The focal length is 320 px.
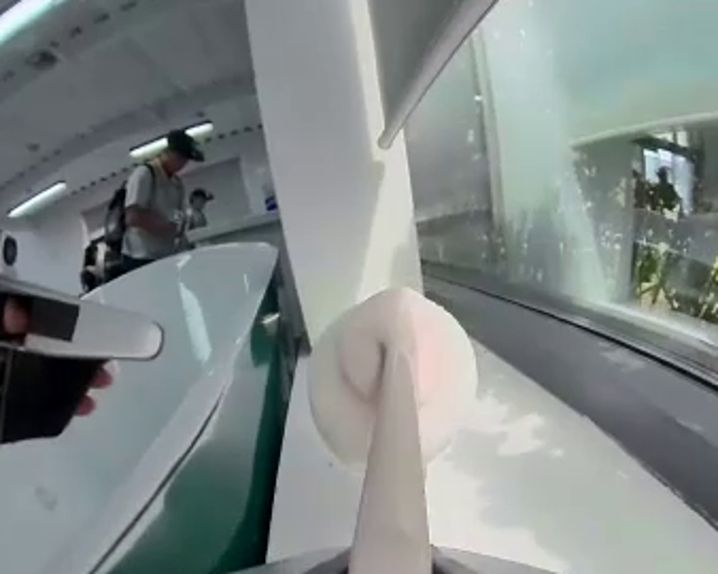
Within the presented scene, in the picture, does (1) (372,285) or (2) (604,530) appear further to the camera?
(1) (372,285)

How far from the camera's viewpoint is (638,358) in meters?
0.240

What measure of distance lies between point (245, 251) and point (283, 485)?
2.964 ft

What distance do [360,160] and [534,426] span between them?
1.467 ft

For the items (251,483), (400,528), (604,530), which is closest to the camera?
(400,528)

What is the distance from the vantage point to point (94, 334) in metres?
0.151

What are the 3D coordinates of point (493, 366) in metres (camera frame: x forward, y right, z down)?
(0.381, 0.171, 0.095)

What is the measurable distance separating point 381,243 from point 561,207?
14.61 inches

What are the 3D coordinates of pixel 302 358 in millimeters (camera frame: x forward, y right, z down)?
(548, -98, 119)

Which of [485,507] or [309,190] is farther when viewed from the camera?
[309,190]

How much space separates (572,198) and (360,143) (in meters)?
0.400

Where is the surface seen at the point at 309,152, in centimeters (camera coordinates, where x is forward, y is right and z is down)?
(50.7, -7.6, -20.7)

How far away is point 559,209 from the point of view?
23.47 inches

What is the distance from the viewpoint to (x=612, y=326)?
0.320 m

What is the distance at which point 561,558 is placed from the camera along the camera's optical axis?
120 millimetres

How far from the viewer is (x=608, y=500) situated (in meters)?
0.149

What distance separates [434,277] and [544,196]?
326mm

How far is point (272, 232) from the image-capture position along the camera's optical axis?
65.96 inches

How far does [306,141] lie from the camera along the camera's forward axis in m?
0.504

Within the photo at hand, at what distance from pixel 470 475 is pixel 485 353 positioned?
23.7 cm

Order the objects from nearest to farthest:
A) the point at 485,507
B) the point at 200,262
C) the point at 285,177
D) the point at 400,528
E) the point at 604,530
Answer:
1. the point at 400,528
2. the point at 604,530
3. the point at 485,507
4. the point at 285,177
5. the point at 200,262

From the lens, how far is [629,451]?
0.182 metres
